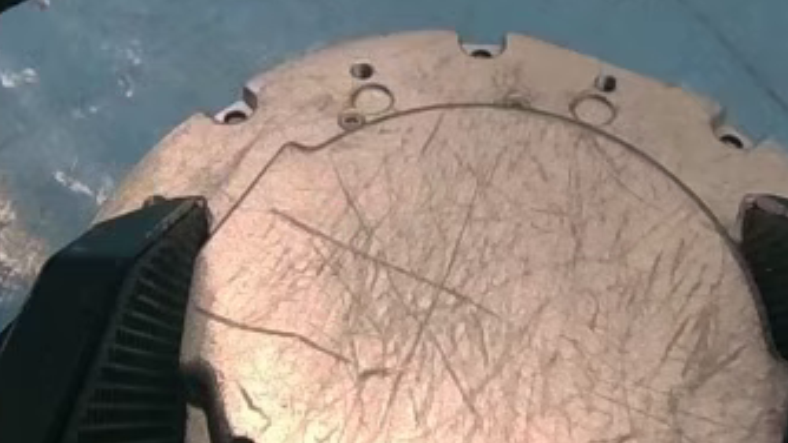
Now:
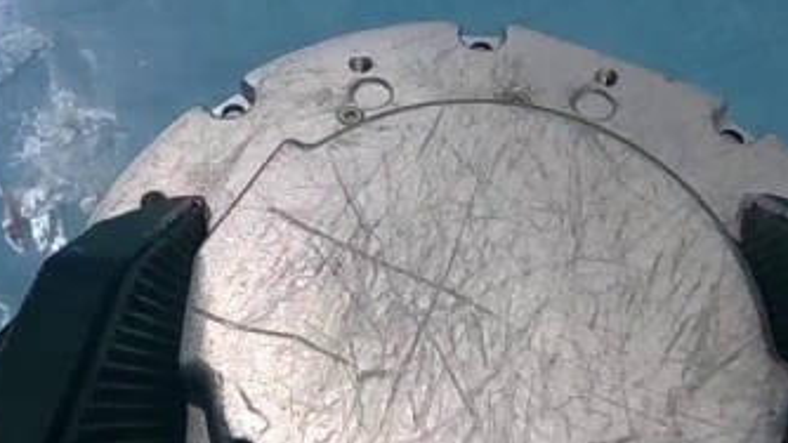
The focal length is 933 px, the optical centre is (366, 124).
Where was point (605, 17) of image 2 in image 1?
out of view
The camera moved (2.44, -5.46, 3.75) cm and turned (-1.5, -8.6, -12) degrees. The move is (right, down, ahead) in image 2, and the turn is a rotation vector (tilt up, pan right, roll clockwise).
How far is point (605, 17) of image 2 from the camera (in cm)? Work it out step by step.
Match in image 1: out of view, so can't triangulate
Depth ≈ 16.4 cm
